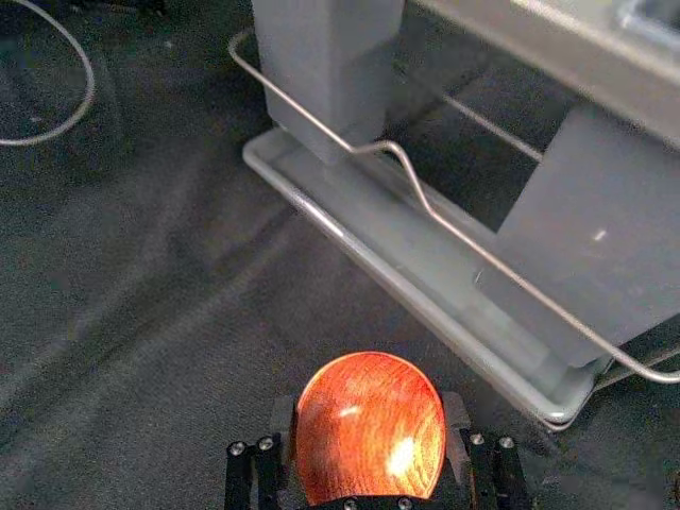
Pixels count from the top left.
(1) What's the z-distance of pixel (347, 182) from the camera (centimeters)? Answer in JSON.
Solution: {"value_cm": 26.5}
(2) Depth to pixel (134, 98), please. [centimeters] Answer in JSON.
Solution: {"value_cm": 31.2}
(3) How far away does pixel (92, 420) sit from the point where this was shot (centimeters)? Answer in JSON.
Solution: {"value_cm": 19.2}
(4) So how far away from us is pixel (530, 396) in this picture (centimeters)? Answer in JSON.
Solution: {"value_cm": 19.1}
